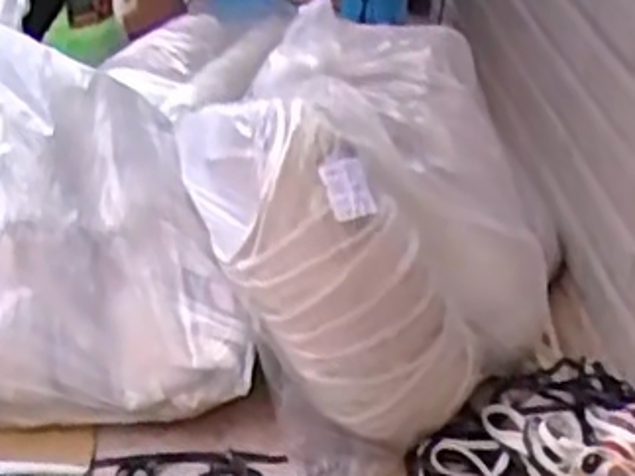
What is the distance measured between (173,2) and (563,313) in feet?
3.546

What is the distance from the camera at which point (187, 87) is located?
1.347 m

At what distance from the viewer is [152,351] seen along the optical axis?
1.037 metres

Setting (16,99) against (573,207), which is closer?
(16,99)

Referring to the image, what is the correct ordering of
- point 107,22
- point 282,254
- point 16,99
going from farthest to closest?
point 107,22 → point 16,99 → point 282,254

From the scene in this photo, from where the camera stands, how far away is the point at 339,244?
97.6cm

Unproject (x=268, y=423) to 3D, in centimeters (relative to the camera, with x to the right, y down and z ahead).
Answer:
(-4.7, 17.6, 105.5)

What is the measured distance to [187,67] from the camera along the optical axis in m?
1.423

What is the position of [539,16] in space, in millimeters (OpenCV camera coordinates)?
(321, -320, 1635)

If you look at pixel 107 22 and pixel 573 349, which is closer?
pixel 573 349

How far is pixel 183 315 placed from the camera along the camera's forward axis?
1.052 metres

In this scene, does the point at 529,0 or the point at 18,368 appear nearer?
the point at 18,368

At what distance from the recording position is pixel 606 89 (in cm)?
127.3

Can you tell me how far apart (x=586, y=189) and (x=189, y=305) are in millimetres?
500

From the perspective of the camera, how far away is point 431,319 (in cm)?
100.7

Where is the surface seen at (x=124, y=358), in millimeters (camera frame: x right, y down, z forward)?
(-179, 113, 1034)

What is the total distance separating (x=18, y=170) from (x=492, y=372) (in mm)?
508

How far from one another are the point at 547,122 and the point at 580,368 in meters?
0.456

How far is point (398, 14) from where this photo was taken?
7.285ft

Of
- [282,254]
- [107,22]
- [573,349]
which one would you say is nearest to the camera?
[282,254]

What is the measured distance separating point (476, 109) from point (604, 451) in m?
0.359

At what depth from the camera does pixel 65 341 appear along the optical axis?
102.4 centimetres

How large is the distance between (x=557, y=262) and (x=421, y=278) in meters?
0.406
